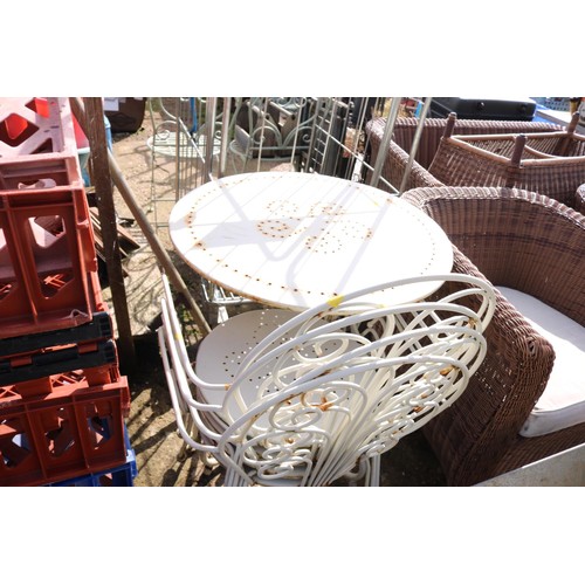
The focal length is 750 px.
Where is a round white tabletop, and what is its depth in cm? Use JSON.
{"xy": [307, 238], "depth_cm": 194.1}
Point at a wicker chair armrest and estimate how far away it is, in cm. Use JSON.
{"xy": [491, 394], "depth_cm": 203.3}
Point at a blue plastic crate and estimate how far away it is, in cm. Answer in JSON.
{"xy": [107, 475], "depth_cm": 187.7}
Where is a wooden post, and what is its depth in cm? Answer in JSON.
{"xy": [108, 226], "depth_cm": 224.3}
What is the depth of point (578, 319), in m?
2.463
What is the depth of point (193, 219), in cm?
195.1
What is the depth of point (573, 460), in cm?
195.0
